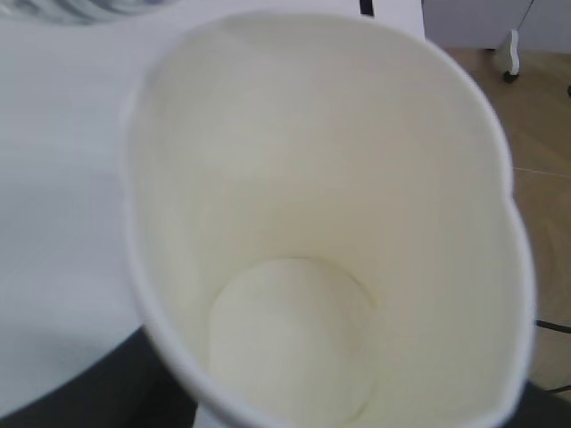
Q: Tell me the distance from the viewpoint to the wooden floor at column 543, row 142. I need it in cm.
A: ~157.8 cm
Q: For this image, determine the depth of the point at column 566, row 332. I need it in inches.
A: ~43.5 in
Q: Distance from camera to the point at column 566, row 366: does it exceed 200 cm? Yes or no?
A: no
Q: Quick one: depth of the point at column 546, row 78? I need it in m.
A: ~1.851 m
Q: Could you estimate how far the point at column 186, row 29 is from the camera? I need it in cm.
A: ~44.4 cm
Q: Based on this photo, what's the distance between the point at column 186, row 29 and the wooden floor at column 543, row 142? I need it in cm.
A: ~152.5 cm
